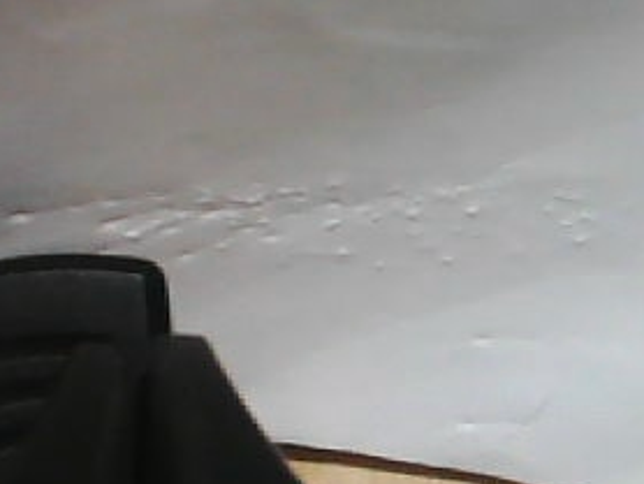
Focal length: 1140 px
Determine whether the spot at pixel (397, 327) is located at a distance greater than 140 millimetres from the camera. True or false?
True

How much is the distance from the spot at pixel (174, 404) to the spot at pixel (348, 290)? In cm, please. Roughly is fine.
14 centimetres

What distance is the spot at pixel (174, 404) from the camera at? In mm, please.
101 millimetres

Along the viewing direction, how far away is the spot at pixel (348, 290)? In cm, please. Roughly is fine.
24 centimetres

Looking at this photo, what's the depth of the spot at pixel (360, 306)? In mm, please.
238 millimetres

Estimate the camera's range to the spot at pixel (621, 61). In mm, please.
259 millimetres

